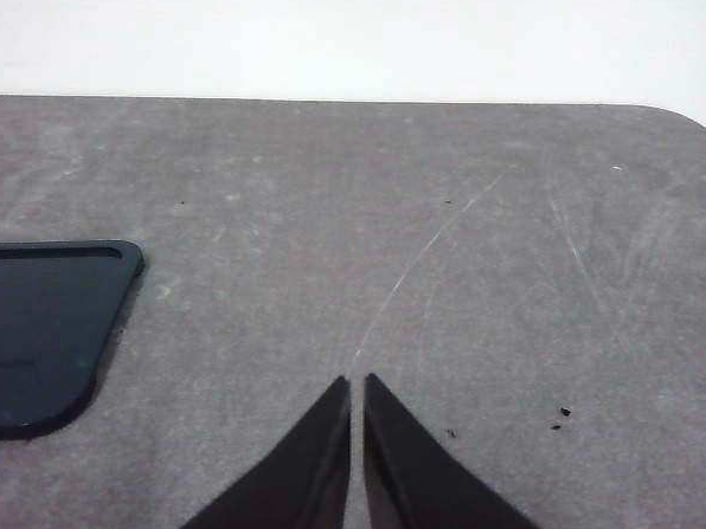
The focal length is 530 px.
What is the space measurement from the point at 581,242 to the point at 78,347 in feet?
1.166

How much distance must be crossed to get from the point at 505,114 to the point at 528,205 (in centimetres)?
25.8

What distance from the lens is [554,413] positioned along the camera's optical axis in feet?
0.891

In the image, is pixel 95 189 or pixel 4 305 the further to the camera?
pixel 95 189

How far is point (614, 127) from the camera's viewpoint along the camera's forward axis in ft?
2.143

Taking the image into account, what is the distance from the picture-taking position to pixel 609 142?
1.991 feet

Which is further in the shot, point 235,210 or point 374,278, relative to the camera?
point 235,210

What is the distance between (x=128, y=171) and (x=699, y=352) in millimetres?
464

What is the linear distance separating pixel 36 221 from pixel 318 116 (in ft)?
1.118

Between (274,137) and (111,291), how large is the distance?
29.6 centimetres

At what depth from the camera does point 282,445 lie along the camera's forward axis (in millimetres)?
90

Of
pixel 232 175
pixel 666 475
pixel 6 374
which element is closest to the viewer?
pixel 666 475

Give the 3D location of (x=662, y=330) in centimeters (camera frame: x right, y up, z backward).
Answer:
(19.1, -4.1, -33.1)

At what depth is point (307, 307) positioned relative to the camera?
1.095 feet

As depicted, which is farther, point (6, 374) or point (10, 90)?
point (10, 90)

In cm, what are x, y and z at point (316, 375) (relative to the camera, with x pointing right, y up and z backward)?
(-1.9, -6.0, -28.6)

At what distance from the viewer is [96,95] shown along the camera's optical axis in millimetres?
664

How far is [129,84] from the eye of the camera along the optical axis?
26.22 inches

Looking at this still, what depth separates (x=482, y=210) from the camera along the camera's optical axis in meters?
0.456

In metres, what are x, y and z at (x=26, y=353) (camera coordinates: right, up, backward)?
(-0.173, -0.047, -0.284)

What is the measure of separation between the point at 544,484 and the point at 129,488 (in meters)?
0.179

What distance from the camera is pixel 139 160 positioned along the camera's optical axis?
510 millimetres

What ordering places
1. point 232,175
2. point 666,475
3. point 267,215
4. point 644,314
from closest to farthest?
point 666,475 → point 644,314 → point 267,215 → point 232,175
